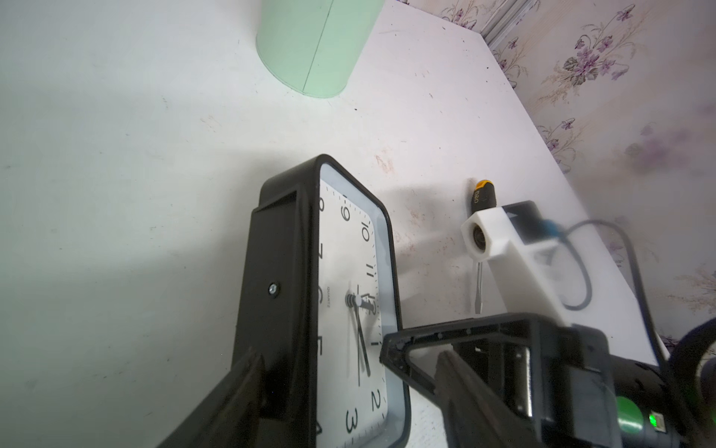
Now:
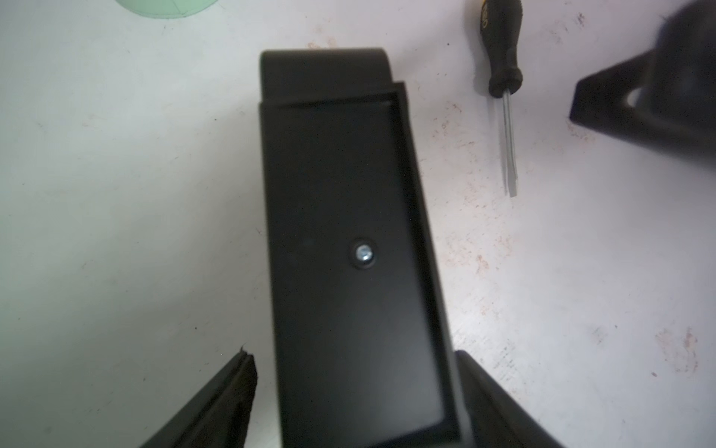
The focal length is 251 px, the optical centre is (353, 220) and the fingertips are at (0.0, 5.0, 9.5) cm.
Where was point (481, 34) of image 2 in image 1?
[472, 205]
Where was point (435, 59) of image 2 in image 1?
[445, 206]
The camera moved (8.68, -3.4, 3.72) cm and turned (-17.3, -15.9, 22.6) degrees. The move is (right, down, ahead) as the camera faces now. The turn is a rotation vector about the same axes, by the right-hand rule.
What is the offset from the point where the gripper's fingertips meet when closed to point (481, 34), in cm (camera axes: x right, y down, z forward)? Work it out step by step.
In image 1: (472, 205)
Lens distortion: small
Without the rotation = (472, 205) rotated by (17.3, 15.9, -22.6) degrees = (553, 37)
Shift in x = 553 - 481 = 72 px
Pixels from centre = 553 - 353 = 200 px
Depth = (focal length * move right - pixels from centre * move ahead) / shift = (251 * 8.68 - 200 * 3.72) / 72 = (2178.68 - 744) / 72 = 1434.68 / 72 = 19.9 cm
Right of the camera ≈ 10.1 cm
Down from the camera ≈ -13.8 cm
Offset = (right, down, depth) - fingertips = (10.1, -13.8, 19.9) - (0.0, 5.0, 9.5) = (10.1, -18.8, 10.4) cm
Is that point where the fingertips would close? no
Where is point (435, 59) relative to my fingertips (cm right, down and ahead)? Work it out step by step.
In image 1: (445, 206)
Lens distortion: small
Without the rotation = (445, 206) rotated by (17.3, 15.9, -22.6) degrees = (514, 57)
Shift in x = 514 - 435 = 79 px
Pixels from centre = 514 - 353 = 161 px
Depth = (focal length * move right - pixels from centre * move ahead) / shift = (251 * 8.68 - 161 * 3.72) / 79 = (2178.68 - 598.92) / 79 = 1579.76 / 79 = 20.0 cm
Right of the camera ≈ 6.5 cm
Down from the camera ≈ -12.0 cm
Offset = (right, down, depth) - fingertips = (6.5, -12.0, 20.0) - (0.0, 5.0, 9.5) = (6.5, -17.0, 10.5) cm
Is that point where the fingertips would close? no
